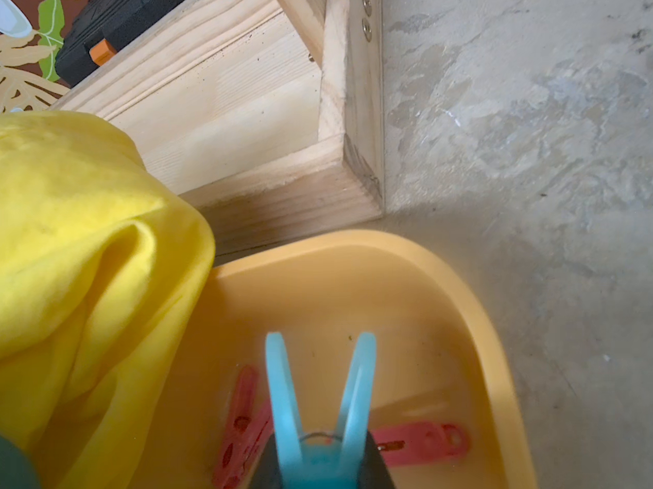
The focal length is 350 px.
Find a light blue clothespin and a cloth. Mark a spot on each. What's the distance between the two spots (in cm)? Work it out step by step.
Light blue clothespin: at (320, 468), depth ≈ 7.6 cm
Cloth: at (17, 262), depth ≈ 10.5 cm
Difference in the image plane ≈ 10.1 cm
Depth difference = 10.5 − 7.6 = 2.9 cm
Straight-line distance = √(difference in the image plane² + depth difference²) = √(10.1² + 2.9²) = 10.5 cm
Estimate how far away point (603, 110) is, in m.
0.15
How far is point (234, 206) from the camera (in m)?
0.19
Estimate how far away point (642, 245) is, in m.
0.13
